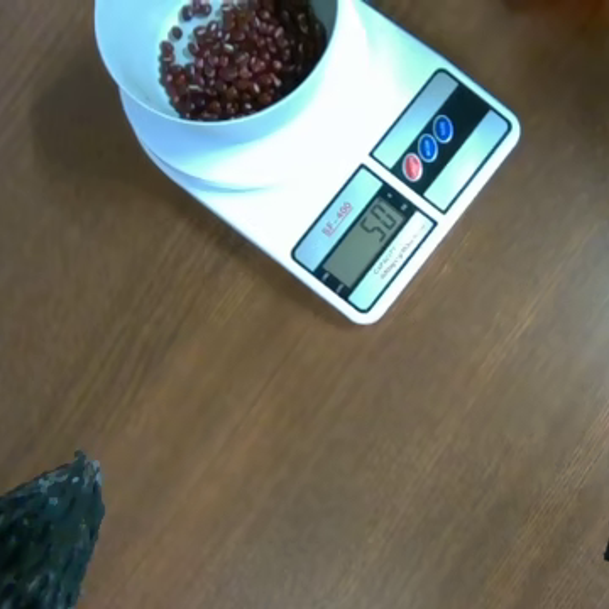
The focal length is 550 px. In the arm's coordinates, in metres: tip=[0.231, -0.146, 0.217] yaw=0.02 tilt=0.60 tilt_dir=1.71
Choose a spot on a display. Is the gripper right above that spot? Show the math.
Display: pixel (383, 219)
Spot straight below the gripper: (394, 418)
Offset right in the image ≈ -0.007 m
Offset up in the image ≈ 0.114 m
Image right, in the arm's axes = (cos(yaw), sin(yaw)) = (cos(0.02), sin(0.02)) = (1.000, 0.020)
Image up, in the arm's axes = (-sin(yaw), cos(yaw)) = (-0.020, 1.000)
Move = offset right × image right + offset up × image up = -0.007 × (1.000, 0.020) + 0.114 × (-0.020, 1.000) = (-0.009, 0.114) m
Goal = tip + move = (0.231, -0.146) + (-0.009, 0.114) = (0.222, -0.032) m
Distance to move = √((-0.009)² + 0.114²) = 0.114 m
Lined up (within 0.02 m)? 0.114 ≥ 0.02, so no
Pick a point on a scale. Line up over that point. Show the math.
Scale: pixel (344, 186)
Spot straight below the gripper: (394, 418)
Offset right in the image ≈ -0.028 m
Offset up in the image ≈ 0.132 m
Image right, in the arm's axes = (cos(yaw), sin(yaw)) = (cos(0.02), sin(0.02)) = (1.000, 0.020)
Image up, in the arm's axes = (-sin(yaw), cos(yaw)) = (-0.020, 1.000)
Move = offset right × image right + offset up × image up = -0.028 × (1.000, 0.020) + 0.132 × (-0.020, 1.000) = (-0.031, 0.131) m
Goal = tip + move = (0.231, -0.146) + (-0.031, 0.131) = (0.200, -0.015) m
Distance to move = √((-0.031)² + 0.131²) = 0.135 m
Lined up already (within 0.02 m)? 0.135 ≥ 0.02, so no
